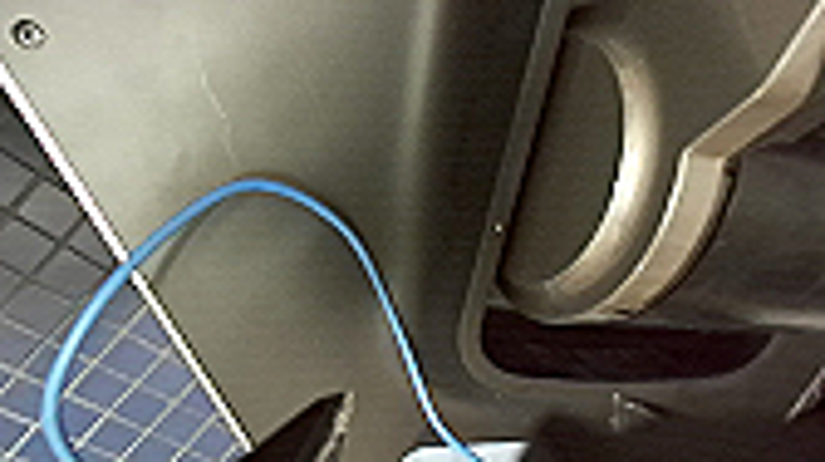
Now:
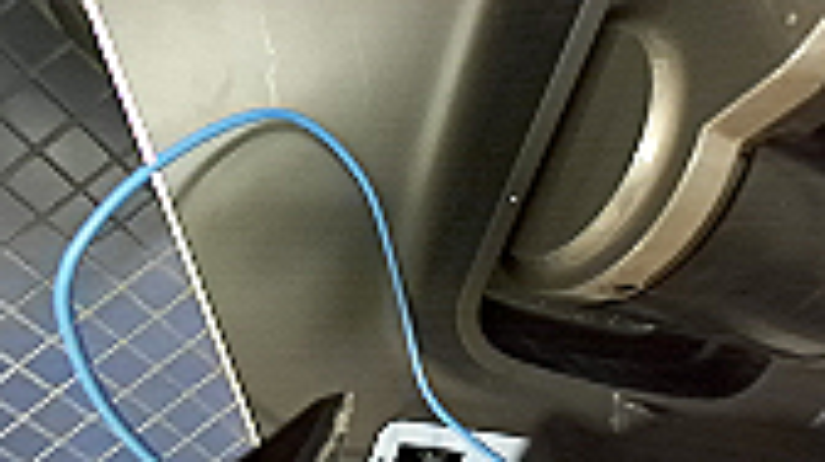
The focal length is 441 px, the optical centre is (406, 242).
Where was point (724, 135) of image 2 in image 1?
[705, 156]
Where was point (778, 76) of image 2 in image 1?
[754, 100]
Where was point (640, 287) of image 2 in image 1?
[640, 307]
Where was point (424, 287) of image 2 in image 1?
[421, 321]
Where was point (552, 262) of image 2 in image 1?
[545, 291]
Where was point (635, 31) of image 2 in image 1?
[597, 42]
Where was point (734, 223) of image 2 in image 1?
[725, 240]
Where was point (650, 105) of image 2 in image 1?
[625, 129]
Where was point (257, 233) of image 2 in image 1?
[242, 300]
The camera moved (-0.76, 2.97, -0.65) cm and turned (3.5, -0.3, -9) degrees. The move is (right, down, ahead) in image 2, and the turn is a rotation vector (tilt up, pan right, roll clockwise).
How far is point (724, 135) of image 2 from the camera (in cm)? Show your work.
In image 1: (705, 156)
Lens distortion: small
Corrected for the turn = (705, 156) rotated by (-3.5, 0.3, 9) degrees = (714, 231)
Parallax in y = 231 − 135 = 96 px
Pixels from centre = 231 − 242 = -11 px
Depth = (focal length × move down − pixels from centre × move ahead) ÷ parallax = (441 × 2.97 − (-11) × (-0.65)) ÷ 96 = (1309.77 − 7.15) ÷ 96 = 1302.62 ÷ 96 = 13.6 cm
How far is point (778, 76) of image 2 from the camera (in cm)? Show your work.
In image 1: (754, 100)
Lens distortion: small
Corrected for the turn = (754, 100) rotated by (-3.5, 0.3, 9) degrees = (769, 184)
Parallax in y = 184 − 76 = 108 px
Pixels from centre = 184 − 242 = -58 px
Depth = (focal length × move down − pixels from centre × move ahead) ÷ parallax = (441 × 2.97 − (-58) × (-0.65)) ÷ 108 = (1309.77 − 37.7) ÷ 108 = 1272.07 ÷ 108 = 11.8 cm
